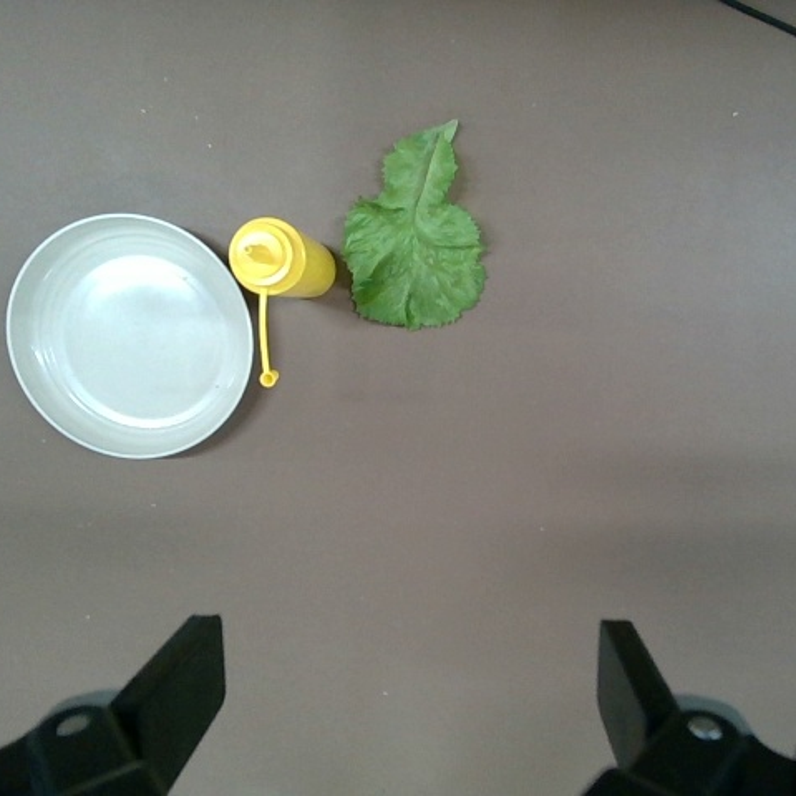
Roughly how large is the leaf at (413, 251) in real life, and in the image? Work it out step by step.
Real size ≈ 14.3 cm
Edge pixels: (392, 152), (429, 325)
Apparent size = sqrt((429 - 392)^2 + (325 - 152)^2) = 177 px
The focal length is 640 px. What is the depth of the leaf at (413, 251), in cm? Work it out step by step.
Distance = focal length * real size / apparent size = 640 * 14.3 / 177 = 51.7 cm
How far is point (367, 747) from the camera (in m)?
0.602
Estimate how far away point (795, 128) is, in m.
0.532
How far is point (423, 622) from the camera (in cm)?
58.6
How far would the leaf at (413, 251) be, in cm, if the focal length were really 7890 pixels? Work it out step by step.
Distance = focal length * real size / apparent size = 7890 * 14.3 / 177 = 637.4 cm
